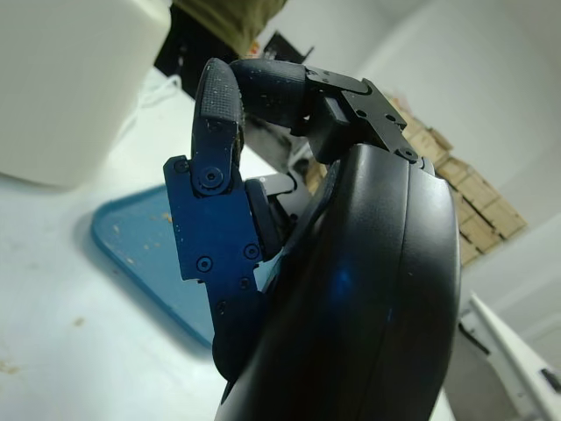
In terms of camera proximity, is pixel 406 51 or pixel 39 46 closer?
pixel 39 46

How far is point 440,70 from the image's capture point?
8.124 ft

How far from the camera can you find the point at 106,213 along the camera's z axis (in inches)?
8.84

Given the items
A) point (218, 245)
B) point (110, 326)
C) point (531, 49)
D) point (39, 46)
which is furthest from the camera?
point (531, 49)

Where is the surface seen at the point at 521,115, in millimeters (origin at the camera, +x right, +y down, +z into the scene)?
(2366, -881, 2467)

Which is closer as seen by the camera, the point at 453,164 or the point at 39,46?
the point at 39,46

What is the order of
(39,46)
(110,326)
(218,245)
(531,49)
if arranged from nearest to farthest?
(218,245), (39,46), (110,326), (531,49)

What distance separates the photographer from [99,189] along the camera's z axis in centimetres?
24.5

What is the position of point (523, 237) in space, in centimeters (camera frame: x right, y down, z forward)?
(245.3, 28.9, 254.2)

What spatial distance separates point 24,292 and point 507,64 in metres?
3.48

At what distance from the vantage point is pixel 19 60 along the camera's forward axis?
14.8cm

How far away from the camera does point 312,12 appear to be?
9.006 feet

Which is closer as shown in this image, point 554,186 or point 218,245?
point 218,245

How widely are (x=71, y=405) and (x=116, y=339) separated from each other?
0.04 meters

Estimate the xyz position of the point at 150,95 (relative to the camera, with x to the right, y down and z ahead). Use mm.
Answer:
(-211, -193, 452)

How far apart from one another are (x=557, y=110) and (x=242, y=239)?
368.4 centimetres

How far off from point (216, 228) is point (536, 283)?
3361 mm

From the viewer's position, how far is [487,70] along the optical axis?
2.41m

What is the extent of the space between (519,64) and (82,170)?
347.5 cm

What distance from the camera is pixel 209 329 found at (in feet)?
0.72

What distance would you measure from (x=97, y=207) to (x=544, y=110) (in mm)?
3610

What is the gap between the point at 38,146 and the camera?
0.598 ft

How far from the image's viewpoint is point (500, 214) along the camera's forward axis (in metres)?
2.45
